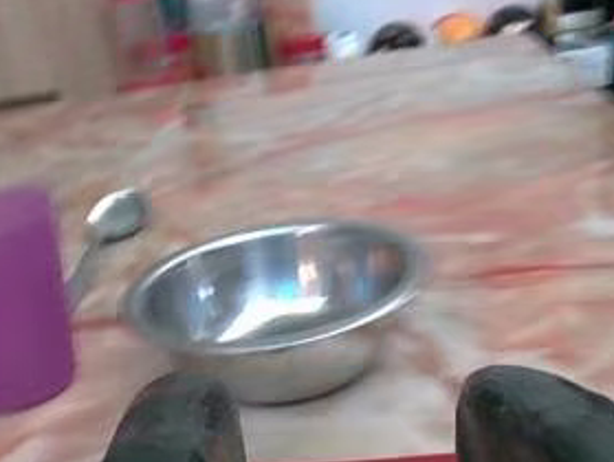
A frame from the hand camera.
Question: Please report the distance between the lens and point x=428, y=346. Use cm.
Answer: It's roughly 38.0 cm from the lens.

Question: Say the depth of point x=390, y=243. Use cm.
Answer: I'd say 39.0 cm.

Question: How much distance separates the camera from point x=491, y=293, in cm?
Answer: Estimated at 42.2 cm.

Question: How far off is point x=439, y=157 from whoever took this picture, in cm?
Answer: Looks like 65.3 cm.

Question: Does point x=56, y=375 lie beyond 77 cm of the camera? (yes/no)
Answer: no

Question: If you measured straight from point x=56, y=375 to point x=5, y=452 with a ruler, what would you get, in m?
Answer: Approximately 0.044 m.

